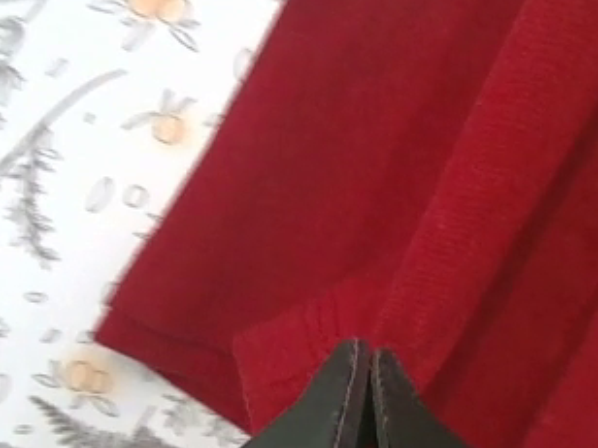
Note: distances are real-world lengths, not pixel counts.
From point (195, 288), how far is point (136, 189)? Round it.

0.04 m.

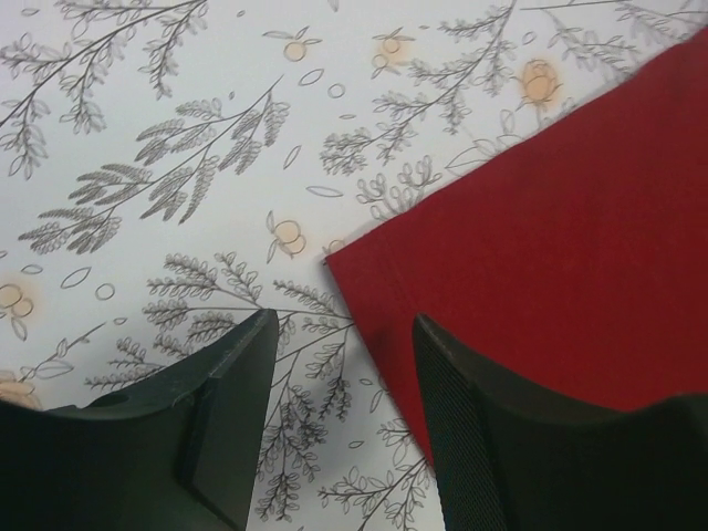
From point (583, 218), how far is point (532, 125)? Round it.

0.05 m.

